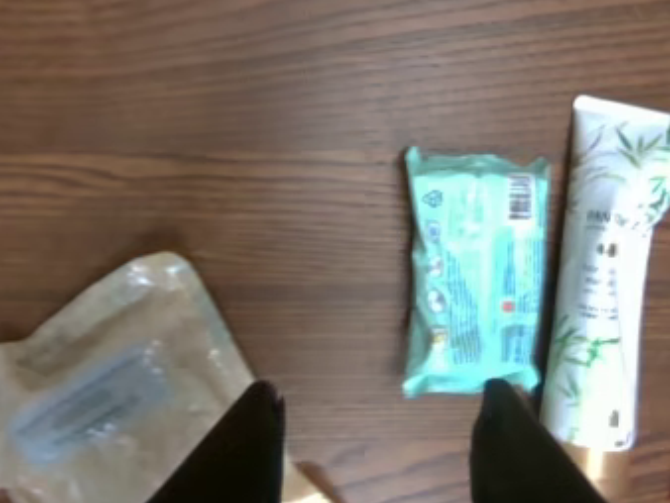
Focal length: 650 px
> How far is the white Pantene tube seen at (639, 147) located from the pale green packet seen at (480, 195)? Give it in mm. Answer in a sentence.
It's about 89 mm.
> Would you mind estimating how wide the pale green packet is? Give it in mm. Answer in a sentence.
That'd be about 71 mm.
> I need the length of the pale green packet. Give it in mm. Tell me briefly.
Best guess, 126 mm.
